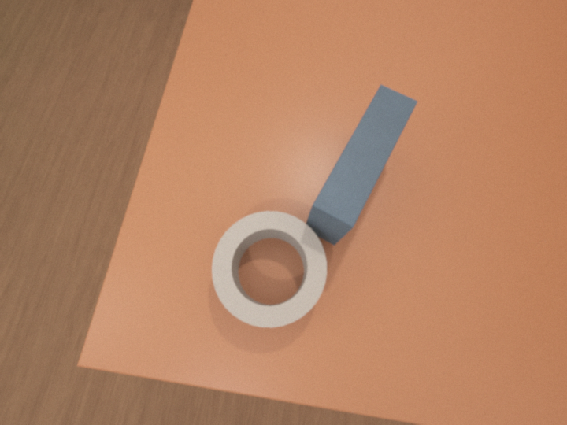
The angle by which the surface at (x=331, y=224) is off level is 90°.
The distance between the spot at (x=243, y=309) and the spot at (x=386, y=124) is 8.9 in.
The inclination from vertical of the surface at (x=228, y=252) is 89°.
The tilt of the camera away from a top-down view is 16°.
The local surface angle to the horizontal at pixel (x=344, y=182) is 0°.
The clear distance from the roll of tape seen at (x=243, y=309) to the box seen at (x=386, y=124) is 0.2 in.
